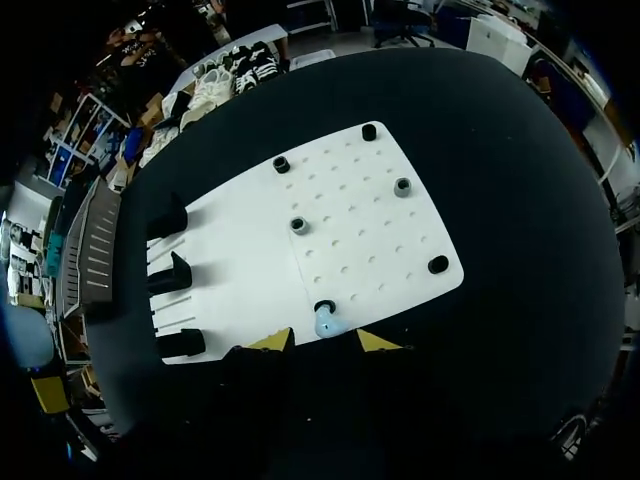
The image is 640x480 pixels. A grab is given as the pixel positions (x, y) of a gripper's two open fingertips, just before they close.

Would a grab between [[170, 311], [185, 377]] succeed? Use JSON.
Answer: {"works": true}

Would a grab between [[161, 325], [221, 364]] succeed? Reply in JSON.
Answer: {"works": true}

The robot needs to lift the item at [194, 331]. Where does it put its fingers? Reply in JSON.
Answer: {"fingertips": [[182, 320], [193, 365]]}

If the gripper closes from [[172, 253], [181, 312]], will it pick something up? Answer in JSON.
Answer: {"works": true}

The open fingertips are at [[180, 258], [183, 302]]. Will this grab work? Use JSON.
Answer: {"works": true}

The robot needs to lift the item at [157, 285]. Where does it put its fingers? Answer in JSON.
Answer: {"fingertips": [[159, 297], [201, 252]]}

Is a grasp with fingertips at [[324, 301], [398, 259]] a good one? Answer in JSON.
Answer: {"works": false, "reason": "finger_hits_object"}

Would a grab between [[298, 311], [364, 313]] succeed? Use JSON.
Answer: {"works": true}

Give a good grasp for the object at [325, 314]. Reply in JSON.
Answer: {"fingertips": [[308, 332], [352, 299]]}

